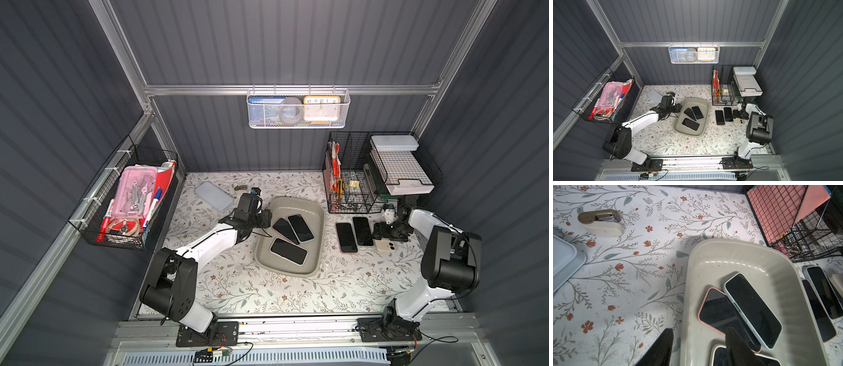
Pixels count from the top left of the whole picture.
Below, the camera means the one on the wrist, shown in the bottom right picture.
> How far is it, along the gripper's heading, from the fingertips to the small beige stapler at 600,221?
0.162 m along the approach axis.
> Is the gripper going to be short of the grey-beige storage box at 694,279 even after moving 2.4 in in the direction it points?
yes
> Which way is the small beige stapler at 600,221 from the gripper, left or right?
For the small beige stapler at 600,221, it's left.
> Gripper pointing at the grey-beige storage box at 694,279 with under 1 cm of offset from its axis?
no
